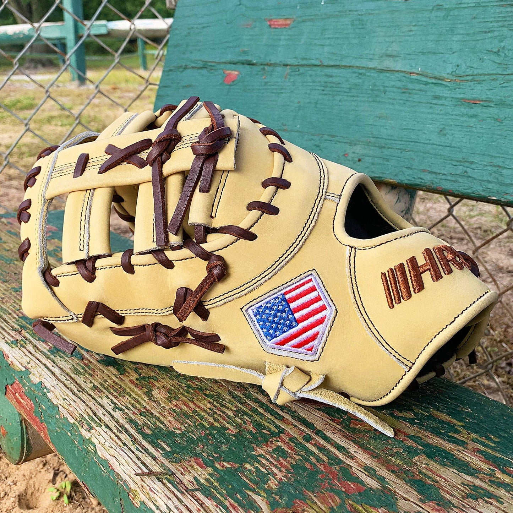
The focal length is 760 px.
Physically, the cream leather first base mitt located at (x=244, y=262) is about 12 inches in length.
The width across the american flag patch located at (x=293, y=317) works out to 2 inches.
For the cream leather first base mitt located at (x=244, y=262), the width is 6 inches.
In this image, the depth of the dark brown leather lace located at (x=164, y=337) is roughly 20 inches.
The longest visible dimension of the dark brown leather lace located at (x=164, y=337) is 3 inches.
